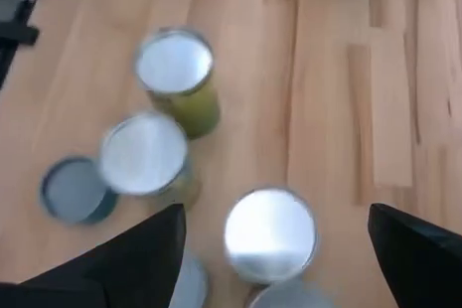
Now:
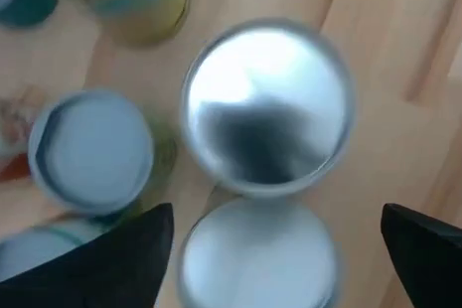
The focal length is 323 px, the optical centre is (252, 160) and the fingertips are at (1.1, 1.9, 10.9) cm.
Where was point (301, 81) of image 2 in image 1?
[290, 227]
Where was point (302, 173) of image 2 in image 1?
[299, 265]
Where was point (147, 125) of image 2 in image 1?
[202, 273]
